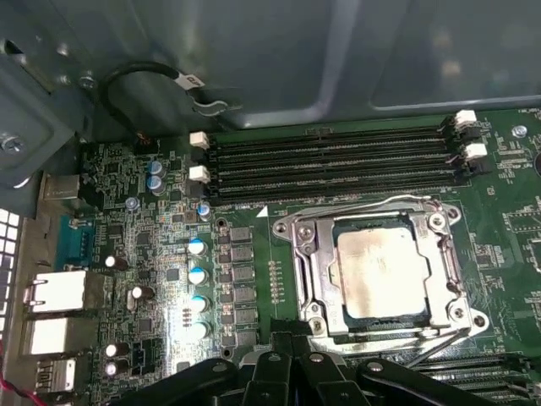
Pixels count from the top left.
What is the depth value of the cpu at pixel x=385, y=272?
(1) 31 cm
(2) 17 cm
2
What is the distance between the camera and the spot at pixel x=86, y=310?
(1) 15 cm
(2) 9 cm
(3) 5 cm
1
the depth at the spot at pixel x=515, y=179?
(1) 13 cm
(2) 27 cm
(3) 19 cm
(4) 38 cm
3
Please compute the straight-line distance between the cpu at pixel x=385, y=272 and the spot at pixel x=86, y=310.
(1) 26 cm
(2) 14 cm
2
Tell me if the spot at pixel x=534, y=220 is beyond 43 cm from the camera.
(1) No
(2) Yes
1
